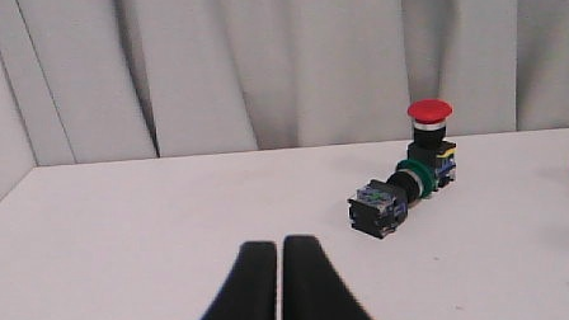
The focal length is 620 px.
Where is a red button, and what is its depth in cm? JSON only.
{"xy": [428, 111], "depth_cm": 55.7}
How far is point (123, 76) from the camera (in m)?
0.672
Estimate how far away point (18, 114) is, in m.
0.705
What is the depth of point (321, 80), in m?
0.659
